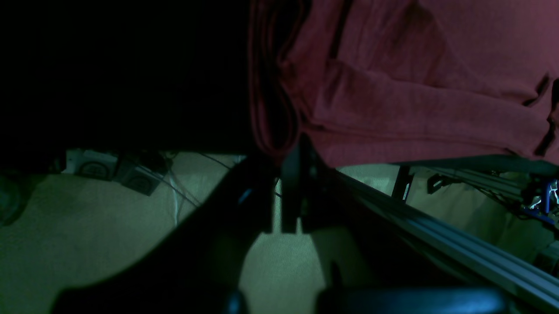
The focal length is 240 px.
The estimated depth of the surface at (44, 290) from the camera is 75.9 cm.
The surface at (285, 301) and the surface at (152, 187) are 89.6 cm apart.
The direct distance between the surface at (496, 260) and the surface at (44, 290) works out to 117.2 cm.
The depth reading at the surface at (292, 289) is 122.3 cm.
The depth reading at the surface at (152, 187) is 79.2 cm.
